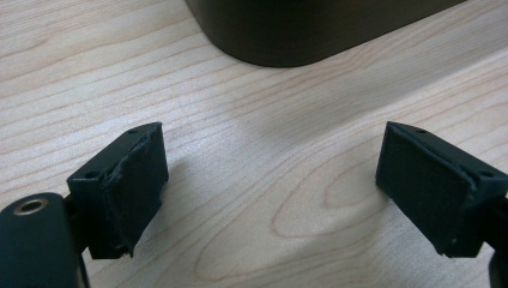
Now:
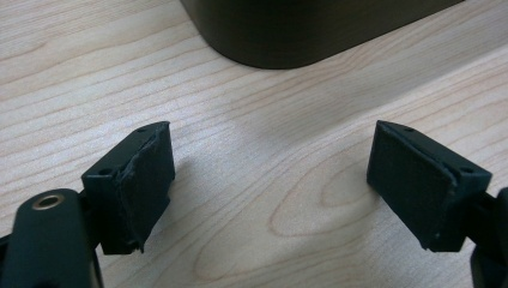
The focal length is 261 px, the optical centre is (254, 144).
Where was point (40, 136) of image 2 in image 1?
[41, 133]
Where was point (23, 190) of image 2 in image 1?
[24, 188]
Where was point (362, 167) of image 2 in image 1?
[368, 168]
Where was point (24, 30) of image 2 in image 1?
[25, 26]
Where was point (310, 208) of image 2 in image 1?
[313, 208]
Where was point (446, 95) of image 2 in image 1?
[452, 95]
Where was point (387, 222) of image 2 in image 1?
[391, 224]
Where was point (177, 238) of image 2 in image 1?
[179, 238]
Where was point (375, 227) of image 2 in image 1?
[379, 229]
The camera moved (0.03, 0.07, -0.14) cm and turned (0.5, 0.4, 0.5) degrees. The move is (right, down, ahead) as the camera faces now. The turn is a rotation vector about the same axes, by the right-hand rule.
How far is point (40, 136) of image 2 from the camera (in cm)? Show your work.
Same point in image 1: (41, 133)
Lens distortion: small
Without the rotation = (41, 133) rotated by (-0.5, -0.4, -0.5) degrees = (38, 137)
Shift in x = 38 - 40 = -2 px, too small to triangulate
Estimated depth: about 10.8 cm
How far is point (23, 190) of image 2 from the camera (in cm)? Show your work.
Same point in image 1: (24, 188)
Lens distortion: small
Without the rotation = (24, 188) rotated by (-0.5, -0.4, -0.5) degrees = (21, 193)
Shift in y = 193 - 190 = 3 px, too small to triangulate
Estimated depth: about 9.8 cm
